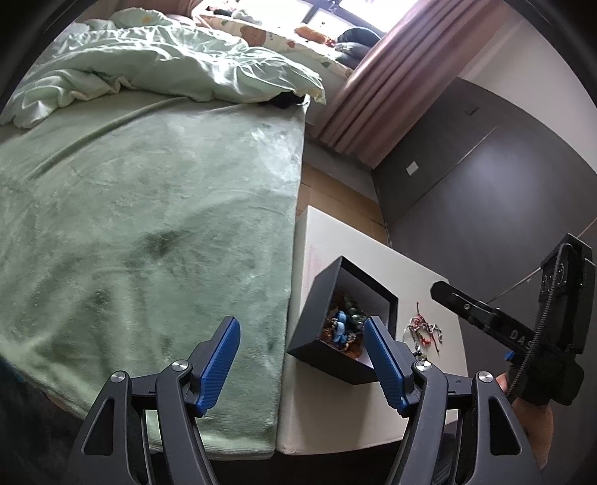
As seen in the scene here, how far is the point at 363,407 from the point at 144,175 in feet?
1.344

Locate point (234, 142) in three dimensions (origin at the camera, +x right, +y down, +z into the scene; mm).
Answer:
(-123, -218, 378)

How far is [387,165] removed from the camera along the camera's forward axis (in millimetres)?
1549

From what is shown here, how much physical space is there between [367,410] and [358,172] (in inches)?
67.08

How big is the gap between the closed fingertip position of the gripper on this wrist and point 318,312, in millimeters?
93

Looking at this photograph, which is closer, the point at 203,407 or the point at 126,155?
the point at 203,407

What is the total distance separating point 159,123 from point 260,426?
48.0cm

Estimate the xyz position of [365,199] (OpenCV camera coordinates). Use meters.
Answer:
(0.439, -0.402, 1.459)

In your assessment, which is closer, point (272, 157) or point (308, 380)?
point (308, 380)

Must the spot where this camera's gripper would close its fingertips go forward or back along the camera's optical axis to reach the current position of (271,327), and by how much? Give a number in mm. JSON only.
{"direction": "forward", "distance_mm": 106}

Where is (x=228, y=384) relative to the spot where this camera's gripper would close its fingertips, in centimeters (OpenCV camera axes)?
(-6.6, 8.0, 5.2)

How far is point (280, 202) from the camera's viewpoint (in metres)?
0.352

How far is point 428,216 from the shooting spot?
1.065m

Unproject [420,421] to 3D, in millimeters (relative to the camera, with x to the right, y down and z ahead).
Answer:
(35, 47, 47)

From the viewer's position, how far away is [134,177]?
0.762 ft

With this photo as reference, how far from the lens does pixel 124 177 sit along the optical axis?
223 mm

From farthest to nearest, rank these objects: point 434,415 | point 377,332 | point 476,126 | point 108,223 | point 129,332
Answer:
point 476,126
point 108,223
point 129,332
point 377,332
point 434,415

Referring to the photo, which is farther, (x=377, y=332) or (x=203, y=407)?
(x=377, y=332)

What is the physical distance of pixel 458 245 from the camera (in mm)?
845

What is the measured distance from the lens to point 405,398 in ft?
0.208

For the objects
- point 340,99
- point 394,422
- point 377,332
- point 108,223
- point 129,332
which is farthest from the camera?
point 340,99

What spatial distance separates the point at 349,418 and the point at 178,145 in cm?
45.6

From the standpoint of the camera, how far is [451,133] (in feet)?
3.274

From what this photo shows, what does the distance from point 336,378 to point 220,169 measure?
333 millimetres

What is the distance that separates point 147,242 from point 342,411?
0.284 m

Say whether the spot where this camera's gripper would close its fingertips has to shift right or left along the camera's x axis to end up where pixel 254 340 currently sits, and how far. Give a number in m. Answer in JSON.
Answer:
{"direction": "left", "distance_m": 0.046}

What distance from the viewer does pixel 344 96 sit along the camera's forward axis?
3.982ft
